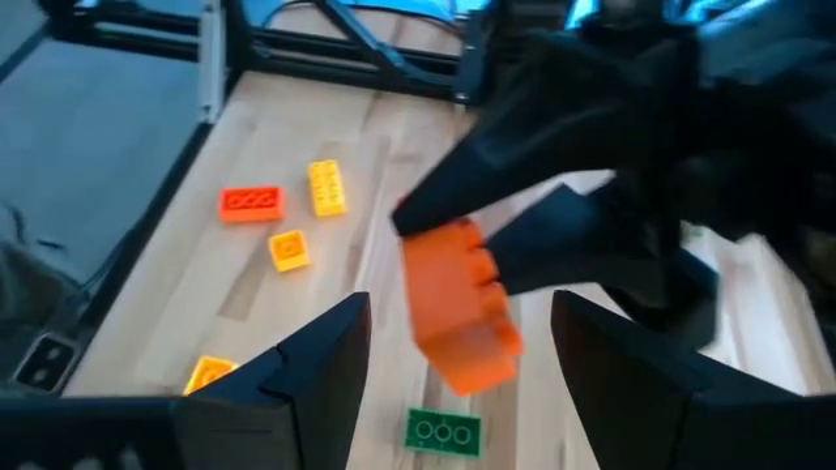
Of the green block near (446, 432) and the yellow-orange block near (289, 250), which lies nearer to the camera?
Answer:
the green block
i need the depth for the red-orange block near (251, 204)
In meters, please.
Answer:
0.454 meters
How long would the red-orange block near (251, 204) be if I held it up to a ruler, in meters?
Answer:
0.065 meters
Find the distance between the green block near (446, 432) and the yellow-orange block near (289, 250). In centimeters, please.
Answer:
23.2 centimeters
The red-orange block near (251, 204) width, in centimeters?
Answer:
3.7 centimeters
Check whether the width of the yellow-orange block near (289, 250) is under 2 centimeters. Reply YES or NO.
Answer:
NO
